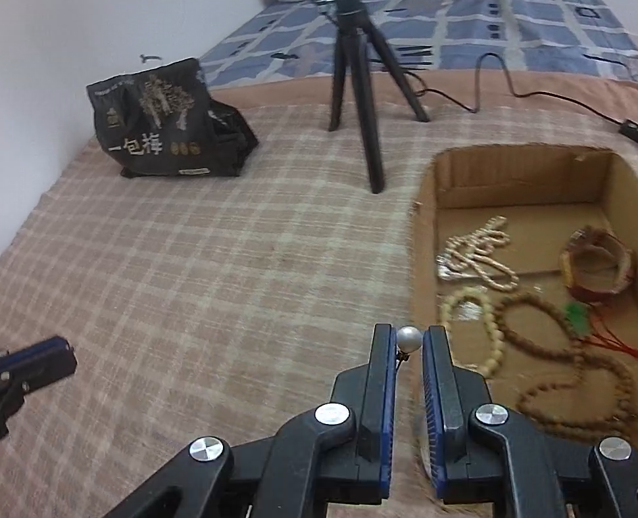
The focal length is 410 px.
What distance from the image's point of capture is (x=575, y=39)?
1.847ft

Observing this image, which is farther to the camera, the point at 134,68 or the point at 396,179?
the point at 134,68

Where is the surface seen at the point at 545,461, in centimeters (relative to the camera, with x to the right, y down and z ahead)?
(3.8, 3.8, 5.8)

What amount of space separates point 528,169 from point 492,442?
0.952 ft

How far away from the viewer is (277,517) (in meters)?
0.054

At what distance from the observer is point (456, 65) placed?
0.556m

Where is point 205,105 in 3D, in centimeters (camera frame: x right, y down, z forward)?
(-12.9, -16.2, 40.8)

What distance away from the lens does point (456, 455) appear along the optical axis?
69mm

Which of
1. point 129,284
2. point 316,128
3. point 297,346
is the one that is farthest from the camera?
point 316,128

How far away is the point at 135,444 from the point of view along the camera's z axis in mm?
283

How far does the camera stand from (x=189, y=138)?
1.462 ft

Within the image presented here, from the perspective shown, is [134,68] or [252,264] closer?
[252,264]

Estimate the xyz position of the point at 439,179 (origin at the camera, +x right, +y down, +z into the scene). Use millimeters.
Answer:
(99, -66, 323)

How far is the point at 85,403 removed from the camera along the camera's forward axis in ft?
1.054

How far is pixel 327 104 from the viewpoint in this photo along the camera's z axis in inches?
20.71

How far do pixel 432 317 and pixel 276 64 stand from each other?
0.620 m

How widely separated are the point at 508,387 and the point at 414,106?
33.6 cm

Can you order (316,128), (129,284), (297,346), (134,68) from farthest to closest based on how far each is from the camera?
1. (134,68)
2. (316,128)
3. (129,284)
4. (297,346)

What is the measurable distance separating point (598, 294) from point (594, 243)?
4.9 cm

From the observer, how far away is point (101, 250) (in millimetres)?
452

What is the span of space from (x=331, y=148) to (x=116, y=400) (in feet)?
1.156

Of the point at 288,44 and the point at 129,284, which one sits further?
the point at 288,44

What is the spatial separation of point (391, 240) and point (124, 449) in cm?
29.4
